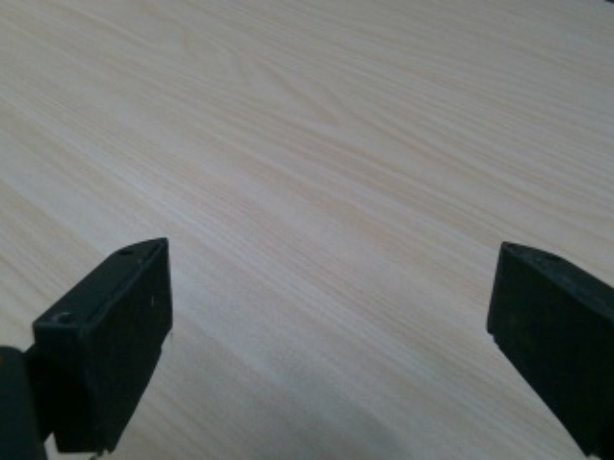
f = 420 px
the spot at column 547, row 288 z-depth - 82 millimeters
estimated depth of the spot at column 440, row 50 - 297 millimeters
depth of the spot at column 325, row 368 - 136 millimeters
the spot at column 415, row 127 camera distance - 232 millimeters
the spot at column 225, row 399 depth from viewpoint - 125 millimeters
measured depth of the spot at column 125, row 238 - 156 millimeters
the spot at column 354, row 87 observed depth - 249 millimeters
